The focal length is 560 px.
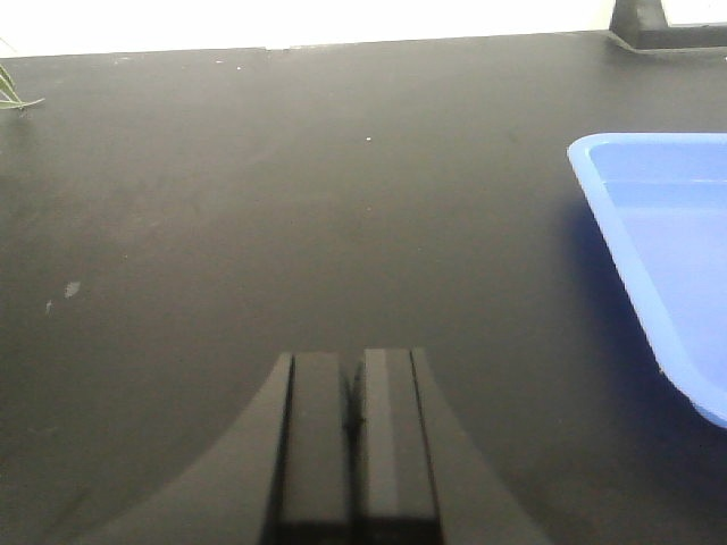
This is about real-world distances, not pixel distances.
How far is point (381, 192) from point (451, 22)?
409mm

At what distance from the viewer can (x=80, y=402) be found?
0.28 m

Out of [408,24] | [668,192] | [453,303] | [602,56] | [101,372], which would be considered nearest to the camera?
[101,372]

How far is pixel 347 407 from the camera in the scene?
0.10 m

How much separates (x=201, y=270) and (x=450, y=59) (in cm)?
44.7

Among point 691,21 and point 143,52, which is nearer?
point 691,21

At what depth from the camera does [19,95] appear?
633mm

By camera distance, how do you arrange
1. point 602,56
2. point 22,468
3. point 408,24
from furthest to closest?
1. point 408,24
2. point 602,56
3. point 22,468

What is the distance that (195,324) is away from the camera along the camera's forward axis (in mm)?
319

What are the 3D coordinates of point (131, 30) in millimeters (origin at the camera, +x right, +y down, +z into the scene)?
(-286, -285, 735)

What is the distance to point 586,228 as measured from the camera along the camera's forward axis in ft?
1.22

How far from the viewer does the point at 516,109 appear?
0.54m

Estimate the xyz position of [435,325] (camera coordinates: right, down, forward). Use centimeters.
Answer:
(4.6, 4.2, 30.9)

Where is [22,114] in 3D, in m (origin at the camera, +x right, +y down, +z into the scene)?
(-0.345, -0.141, 0.592)

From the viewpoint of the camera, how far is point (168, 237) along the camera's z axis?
1.287ft

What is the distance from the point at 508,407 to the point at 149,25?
68.2 cm

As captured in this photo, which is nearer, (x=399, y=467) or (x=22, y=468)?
(x=399, y=467)

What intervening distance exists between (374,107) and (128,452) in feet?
1.35

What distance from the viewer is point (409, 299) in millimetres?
328

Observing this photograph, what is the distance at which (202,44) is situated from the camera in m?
0.74

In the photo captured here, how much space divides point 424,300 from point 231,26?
555mm

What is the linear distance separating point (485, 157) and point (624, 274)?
20.2 cm

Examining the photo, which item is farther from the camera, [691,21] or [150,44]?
[150,44]
